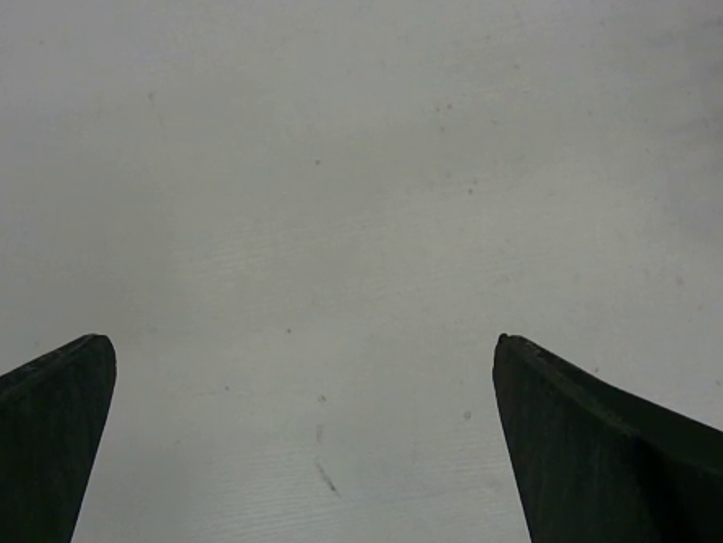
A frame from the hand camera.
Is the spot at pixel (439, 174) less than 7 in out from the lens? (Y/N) N
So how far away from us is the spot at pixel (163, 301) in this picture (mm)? The camera is 405 mm from the spot at pixel (163, 301).
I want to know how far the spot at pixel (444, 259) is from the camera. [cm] It's about 40.8 cm away.
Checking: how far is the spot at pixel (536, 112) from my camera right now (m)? Its depth is about 0.418 m.
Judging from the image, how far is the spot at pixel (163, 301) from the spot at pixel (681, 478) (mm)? Around 371 mm.
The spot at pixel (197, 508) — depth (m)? Roughly 0.393 m from the viewpoint.
